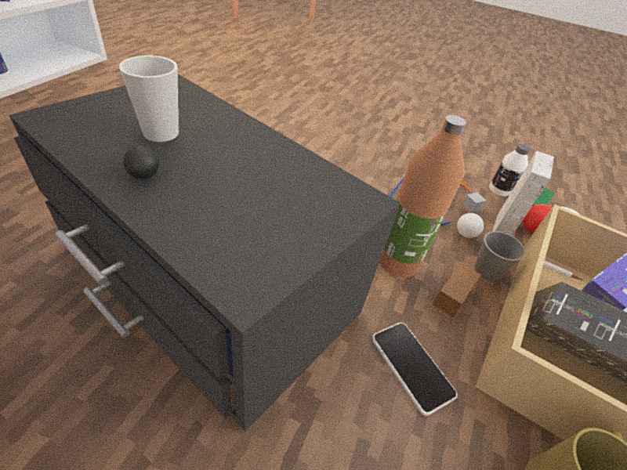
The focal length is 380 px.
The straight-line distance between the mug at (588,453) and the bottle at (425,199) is 39.9 centimeters.
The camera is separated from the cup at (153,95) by 48.5 centimeters.
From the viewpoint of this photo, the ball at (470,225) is 81.5 centimeters away.
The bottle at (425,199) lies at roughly 61.4 centimeters from the camera.
